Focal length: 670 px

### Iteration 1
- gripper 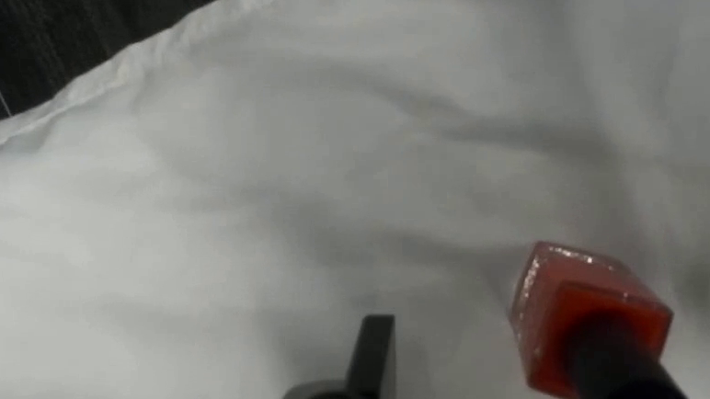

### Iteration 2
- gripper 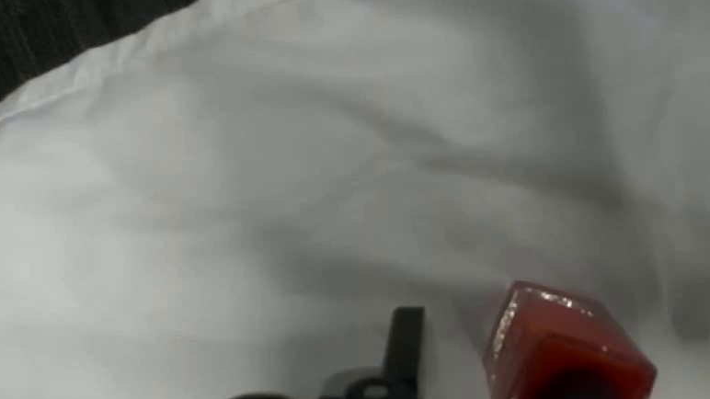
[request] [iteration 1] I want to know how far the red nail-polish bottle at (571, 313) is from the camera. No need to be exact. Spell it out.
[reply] One hundred forty-one millimetres.
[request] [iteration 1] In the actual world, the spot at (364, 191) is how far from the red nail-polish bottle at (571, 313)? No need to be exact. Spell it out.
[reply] Sixty-eight millimetres.
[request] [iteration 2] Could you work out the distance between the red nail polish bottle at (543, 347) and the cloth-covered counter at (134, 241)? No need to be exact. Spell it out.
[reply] One hundred eight millimetres.
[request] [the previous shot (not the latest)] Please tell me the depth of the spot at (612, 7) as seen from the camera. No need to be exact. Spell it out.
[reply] One hundred sixty-seven millimetres.
